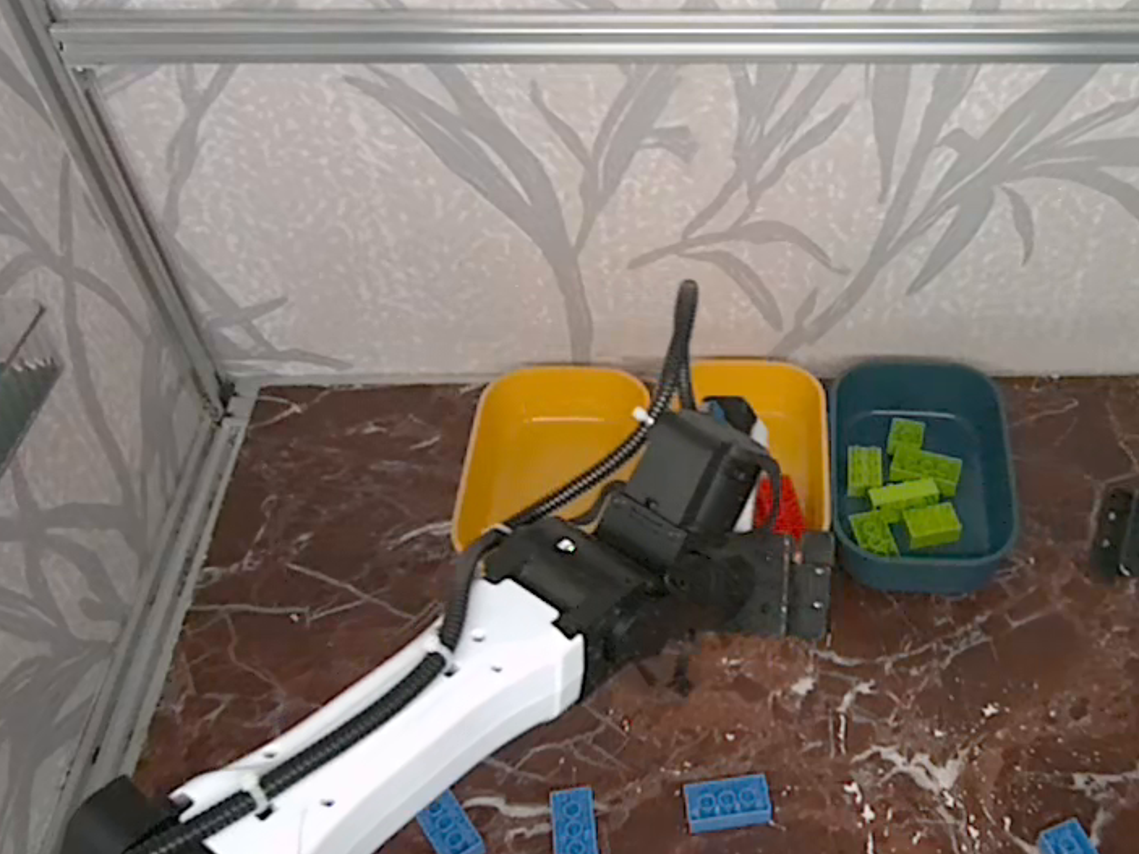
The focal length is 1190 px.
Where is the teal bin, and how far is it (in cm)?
(958, 569), 107.7 cm
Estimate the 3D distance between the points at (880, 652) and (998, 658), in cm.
10.1
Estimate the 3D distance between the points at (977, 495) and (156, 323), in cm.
80.3
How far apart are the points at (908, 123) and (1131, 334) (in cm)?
36.1
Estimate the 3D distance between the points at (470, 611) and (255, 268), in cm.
75.3
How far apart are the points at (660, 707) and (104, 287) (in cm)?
63.3
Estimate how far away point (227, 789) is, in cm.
46.5
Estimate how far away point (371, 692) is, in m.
0.512
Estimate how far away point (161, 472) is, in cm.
119.3
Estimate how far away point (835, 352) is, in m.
1.250
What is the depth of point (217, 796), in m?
0.463
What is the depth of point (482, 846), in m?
0.901
